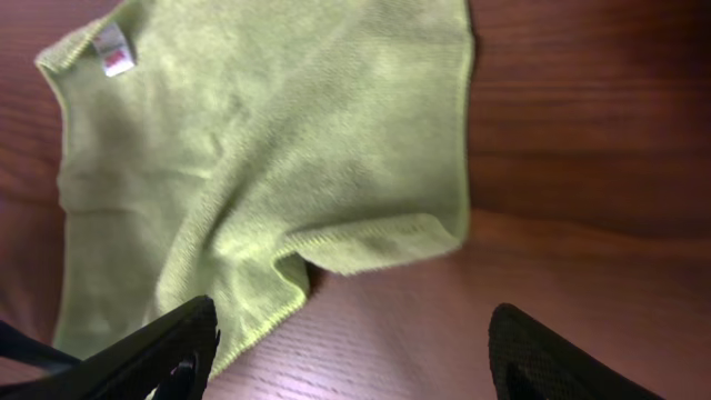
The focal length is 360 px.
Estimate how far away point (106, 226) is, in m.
0.242
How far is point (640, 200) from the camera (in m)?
0.161
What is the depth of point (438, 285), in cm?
17.9
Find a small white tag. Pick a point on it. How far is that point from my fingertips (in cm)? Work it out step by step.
Where the fingertips would meet: pixel (351, 330), depth ≈ 9.5 cm
Small white tag: pixel (109, 42), depth ≈ 25.8 cm
Forward = object depth − fingertip depth = 25.8 − 9.5 = 16.3 cm
Right of the fingertips ≈ -17.5 cm
Down from the fingertips ≈ -14.7 cm
Straight-line distance = √(forward² + right² + down²) = √(16.3² + (-17.5)² + (-14.7)²) = 28.1 cm
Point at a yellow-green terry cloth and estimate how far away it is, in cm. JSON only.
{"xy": [264, 151], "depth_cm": 19.2}
